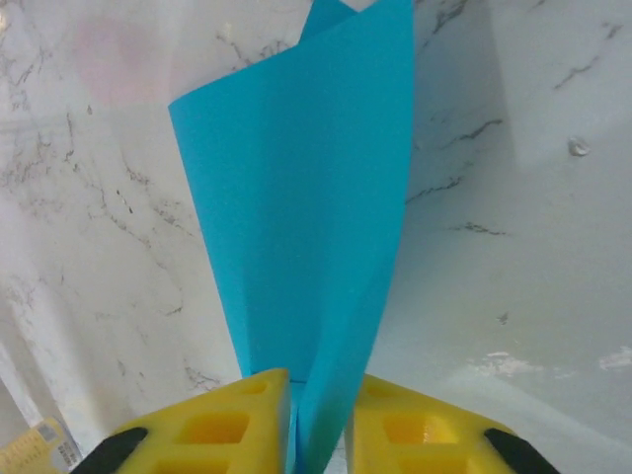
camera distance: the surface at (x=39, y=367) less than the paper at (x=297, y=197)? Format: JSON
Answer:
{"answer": false}
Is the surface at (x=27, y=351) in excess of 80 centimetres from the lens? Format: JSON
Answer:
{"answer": false}
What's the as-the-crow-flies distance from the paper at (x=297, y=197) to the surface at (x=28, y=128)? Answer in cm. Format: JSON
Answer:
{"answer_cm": 18.7}
